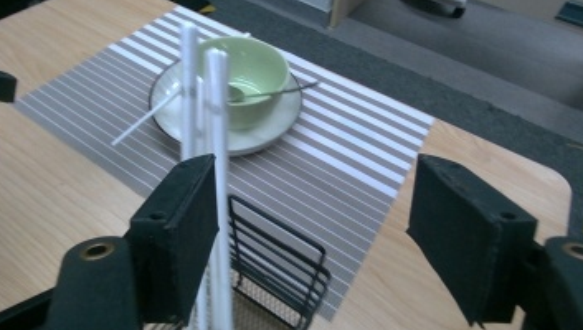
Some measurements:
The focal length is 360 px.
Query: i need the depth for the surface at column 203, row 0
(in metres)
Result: About 1.684 m
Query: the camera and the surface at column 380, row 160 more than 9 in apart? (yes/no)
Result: Yes
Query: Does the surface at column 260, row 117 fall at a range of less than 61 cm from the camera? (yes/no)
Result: Yes
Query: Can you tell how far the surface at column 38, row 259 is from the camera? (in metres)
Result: About 0.321 m
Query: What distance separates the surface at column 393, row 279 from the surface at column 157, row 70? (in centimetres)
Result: About 39.9 cm
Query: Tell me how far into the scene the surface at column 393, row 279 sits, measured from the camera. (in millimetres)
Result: About 338 mm
